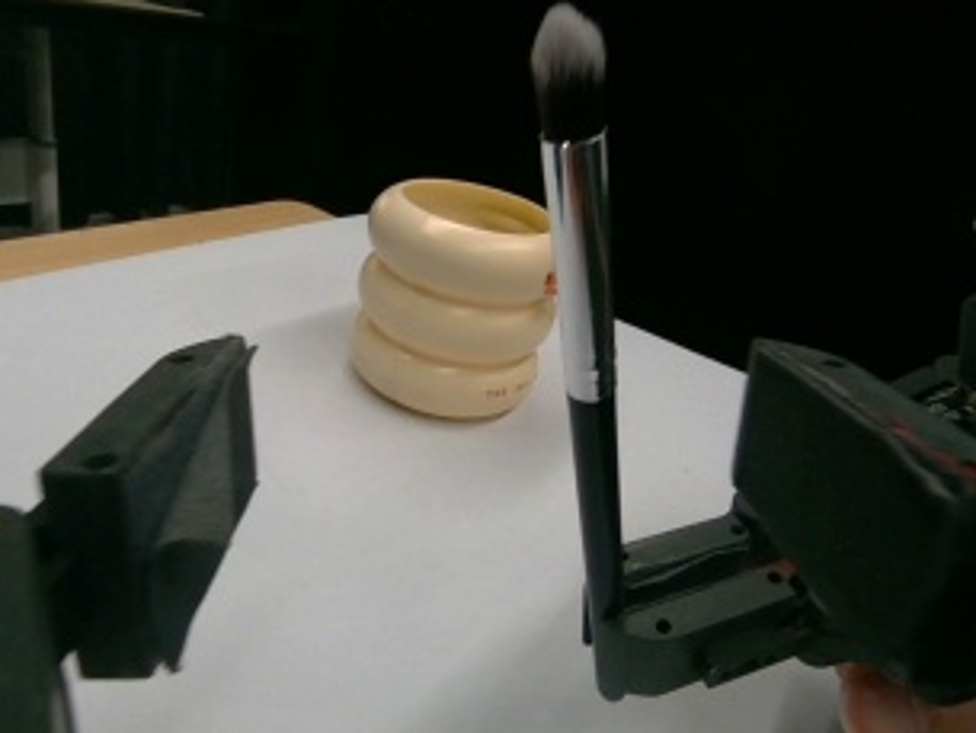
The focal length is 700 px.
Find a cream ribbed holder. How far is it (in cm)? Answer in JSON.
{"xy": [456, 321], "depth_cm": 31.9}
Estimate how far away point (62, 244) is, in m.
0.48
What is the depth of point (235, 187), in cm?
143.5
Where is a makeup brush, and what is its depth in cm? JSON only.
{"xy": [568, 52], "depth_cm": 7.7}
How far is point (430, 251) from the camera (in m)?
0.31
